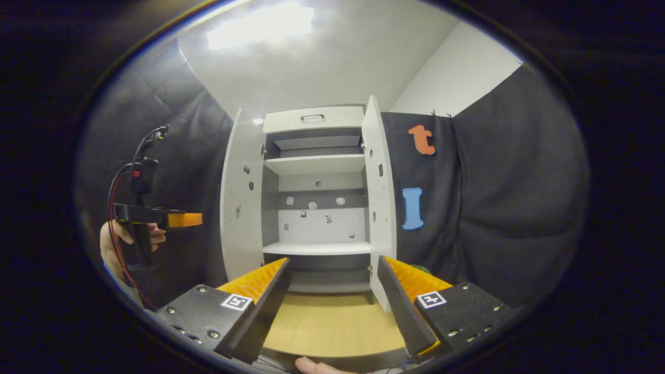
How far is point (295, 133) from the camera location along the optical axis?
2.627 feet

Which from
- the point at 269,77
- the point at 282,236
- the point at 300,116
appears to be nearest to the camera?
the point at 300,116

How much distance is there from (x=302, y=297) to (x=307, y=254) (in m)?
0.336

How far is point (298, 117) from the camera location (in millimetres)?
771

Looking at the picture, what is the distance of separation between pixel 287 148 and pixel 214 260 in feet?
3.555

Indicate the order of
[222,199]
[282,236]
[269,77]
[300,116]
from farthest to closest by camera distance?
1. [269,77]
2. [282,236]
3. [300,116]
4. [222,199]

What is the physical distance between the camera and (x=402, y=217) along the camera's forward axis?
105.8cm

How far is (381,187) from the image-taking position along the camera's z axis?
0.501 m

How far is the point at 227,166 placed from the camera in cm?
44.1

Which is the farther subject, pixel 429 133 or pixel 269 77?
pixel 269 77

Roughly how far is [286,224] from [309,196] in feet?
0.812

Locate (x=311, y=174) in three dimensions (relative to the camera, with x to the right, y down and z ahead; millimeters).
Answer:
(-138, -115, 1032)

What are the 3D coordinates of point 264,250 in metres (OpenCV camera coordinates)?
(-0.315, 0.305, 0.668)

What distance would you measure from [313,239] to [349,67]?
218.8cm

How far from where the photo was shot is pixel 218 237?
3.401 ft

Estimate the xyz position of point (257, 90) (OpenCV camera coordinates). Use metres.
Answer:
(-1.071, -1.606, 1.755)

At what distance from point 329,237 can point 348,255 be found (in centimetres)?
18.6

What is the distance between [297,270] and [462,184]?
4.438 ft

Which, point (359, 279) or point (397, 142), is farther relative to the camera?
point (397, 142)

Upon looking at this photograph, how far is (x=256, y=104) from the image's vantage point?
6.785 feet

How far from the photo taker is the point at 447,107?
43.98 inches

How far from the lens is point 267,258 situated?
0.681 meters
